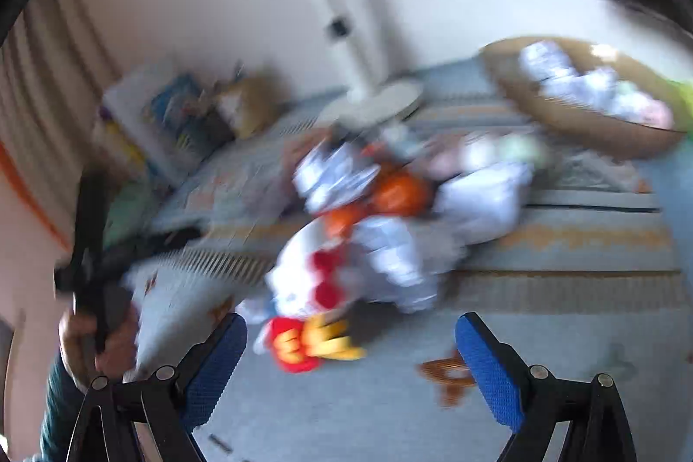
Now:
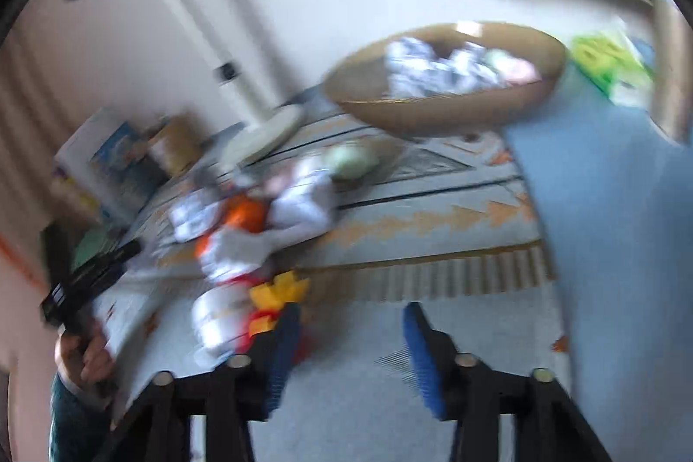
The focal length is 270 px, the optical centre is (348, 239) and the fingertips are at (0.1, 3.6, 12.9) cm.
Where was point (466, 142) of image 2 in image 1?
[613, 164]
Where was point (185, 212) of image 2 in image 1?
[322, 174]
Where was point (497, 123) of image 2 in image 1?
[634, 153]
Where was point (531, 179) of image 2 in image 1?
[666, 213]
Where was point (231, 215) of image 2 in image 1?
[384, 190]
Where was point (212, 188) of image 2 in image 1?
[356, 151]
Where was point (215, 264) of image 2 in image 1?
[385, 252]
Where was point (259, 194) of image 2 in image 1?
[422, 171]
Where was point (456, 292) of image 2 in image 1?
[630, 310]
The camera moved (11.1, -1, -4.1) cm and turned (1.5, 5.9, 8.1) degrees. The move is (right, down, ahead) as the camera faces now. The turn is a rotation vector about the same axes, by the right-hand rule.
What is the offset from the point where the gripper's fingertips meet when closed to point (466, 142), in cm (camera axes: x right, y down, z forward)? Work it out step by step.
In image 1: (613, 164)
Lens distortion: too large to triangulate
Estimated depth ≈ 21.9 cm
Right of the camera ≈ 10.8 cm
Down from the camera ≈ -8.9 cm
Offset = (right, down, depth) - fingertips = (10.8, -8.9, 21.9) - (0.1, 3.6, 12.9) = (10.7, -12.5, 9.0) cm
Between the fingers? no
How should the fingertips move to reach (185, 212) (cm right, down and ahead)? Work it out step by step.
In image 1: (322, 174)
Lens distortion: too large to triangulate
Estimated depth ≈ 21.8 cm
Right of the camera ≈ -15.2 cm
Down from the camera ≈ -2.6 cm
Offset = (right, down, depth) - fingertips = (-15.2, -2.6, 21.8) - (0.1, 3.6, 12.9) = (-15.3, -6.2, 8.9) cm
Between the fingers? no
